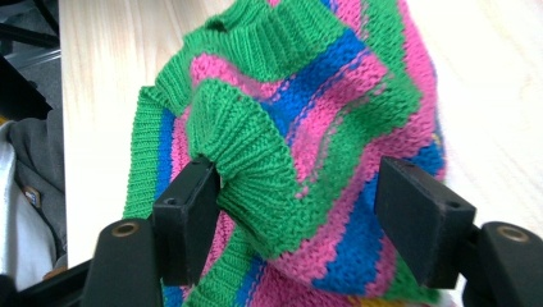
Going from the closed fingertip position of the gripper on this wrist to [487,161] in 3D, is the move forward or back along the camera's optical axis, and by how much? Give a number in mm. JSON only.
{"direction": "forward", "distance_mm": 18}

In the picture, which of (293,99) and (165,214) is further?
(293,99)

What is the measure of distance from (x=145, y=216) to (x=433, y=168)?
127 mm

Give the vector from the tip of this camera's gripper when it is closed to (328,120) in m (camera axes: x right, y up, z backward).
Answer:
(0.015, 0.020, -0.003)

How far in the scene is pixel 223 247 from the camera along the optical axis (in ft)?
0.347

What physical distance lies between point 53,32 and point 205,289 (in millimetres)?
1450

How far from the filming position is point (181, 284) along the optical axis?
6.8cm

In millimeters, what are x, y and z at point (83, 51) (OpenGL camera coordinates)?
(-130, 71, -192)

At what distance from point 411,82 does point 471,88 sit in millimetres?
70

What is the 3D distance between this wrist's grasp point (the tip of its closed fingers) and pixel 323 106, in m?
0.029

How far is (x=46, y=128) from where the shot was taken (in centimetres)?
30.0

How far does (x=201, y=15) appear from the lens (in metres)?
0.190

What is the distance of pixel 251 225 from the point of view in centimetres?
9.9

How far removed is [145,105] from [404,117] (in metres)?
0.138

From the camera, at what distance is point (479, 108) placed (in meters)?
0.140

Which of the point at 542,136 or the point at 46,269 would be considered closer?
the point at 542,136

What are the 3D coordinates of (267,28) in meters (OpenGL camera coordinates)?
(-0.002, 0.050, -0.112)

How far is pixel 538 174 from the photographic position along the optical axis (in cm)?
12.5

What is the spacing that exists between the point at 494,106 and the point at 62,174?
0.344 meters

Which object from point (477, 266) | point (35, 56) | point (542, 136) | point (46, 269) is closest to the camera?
point (477, 266)

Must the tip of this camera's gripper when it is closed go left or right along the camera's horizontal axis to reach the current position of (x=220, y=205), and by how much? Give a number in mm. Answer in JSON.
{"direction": "left", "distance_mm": 25}

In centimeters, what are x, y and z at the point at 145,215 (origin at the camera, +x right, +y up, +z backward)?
(-6.2, -3.1, -13.6)

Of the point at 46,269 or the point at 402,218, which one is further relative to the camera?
the point at 46,269

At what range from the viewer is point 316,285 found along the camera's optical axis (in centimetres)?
9.8

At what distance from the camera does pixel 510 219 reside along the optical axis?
12.0 centimetres

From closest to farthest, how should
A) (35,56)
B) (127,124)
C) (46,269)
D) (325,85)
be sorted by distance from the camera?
(325,85) → (127,124) → (46,269) → (35,56)

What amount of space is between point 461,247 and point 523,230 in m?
0.012
